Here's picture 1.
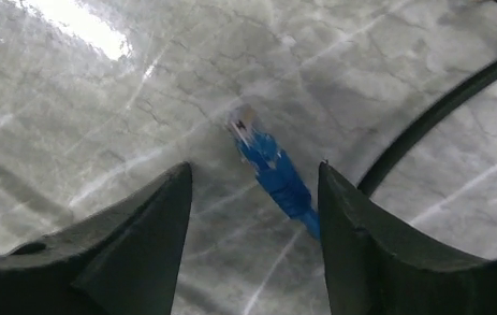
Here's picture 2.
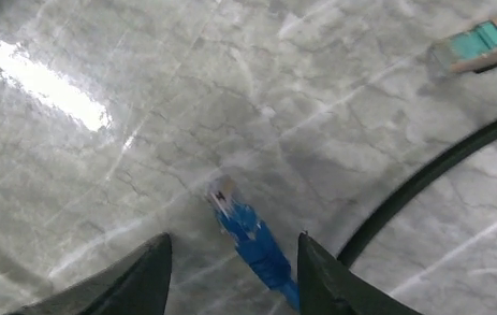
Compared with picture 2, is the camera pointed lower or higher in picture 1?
lower
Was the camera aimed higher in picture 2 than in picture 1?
yes
